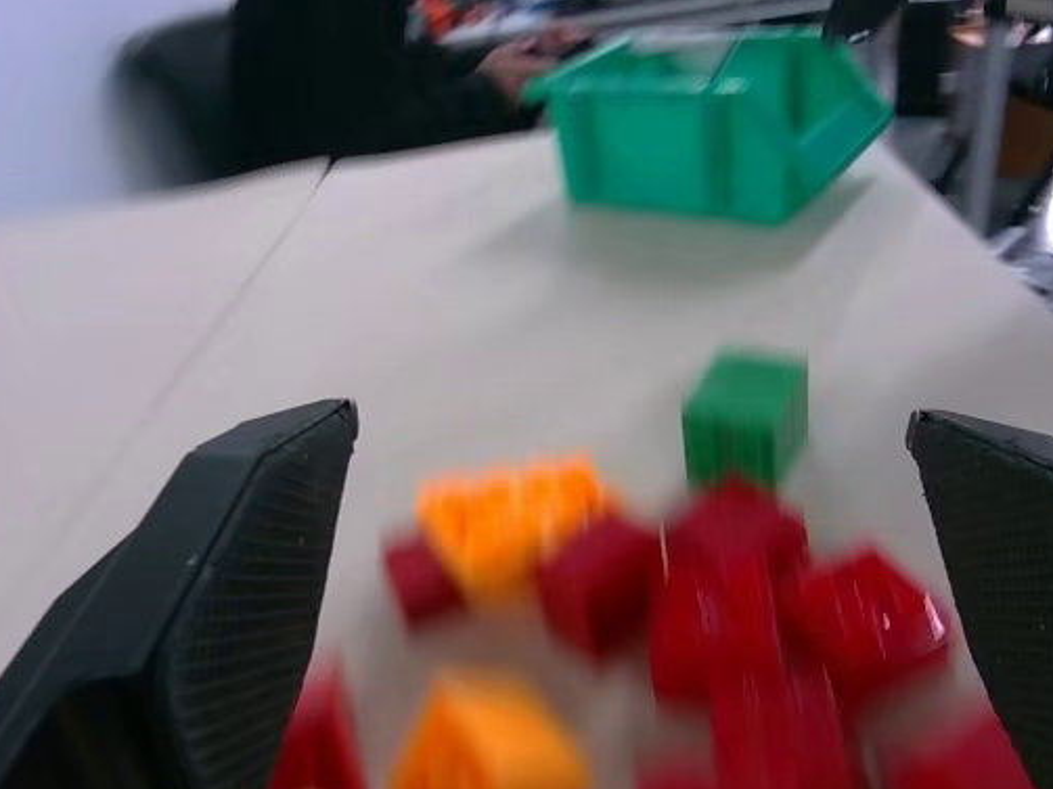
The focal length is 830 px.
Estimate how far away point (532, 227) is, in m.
0.51
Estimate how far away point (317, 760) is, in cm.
17.3
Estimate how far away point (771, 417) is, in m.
0.24
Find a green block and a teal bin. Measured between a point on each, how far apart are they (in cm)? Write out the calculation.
Green block: pixel (744, 419), depth ~ 24.4 cm
Teal bin: pixel (719, 122), depth ~ 42.0 cm
Difference in the image plane ~ 14.5 cm
Depth difference = 42.0 - 24.4 = 17.6 cm
Total distance = sqrt(difference in the image plane**2 + depth difference**2) = sqrt(14.5**2 + 17.6**2) = 22.8 cm
